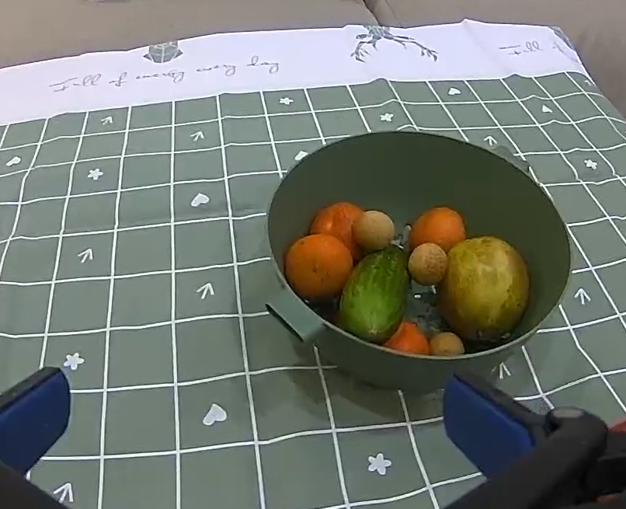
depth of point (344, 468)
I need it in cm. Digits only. 32.3
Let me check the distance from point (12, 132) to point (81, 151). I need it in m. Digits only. 0.108
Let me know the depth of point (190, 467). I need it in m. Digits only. 0.323
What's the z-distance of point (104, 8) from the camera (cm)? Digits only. 76.4
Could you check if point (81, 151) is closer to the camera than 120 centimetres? Yep.
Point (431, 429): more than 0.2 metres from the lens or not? Yep.
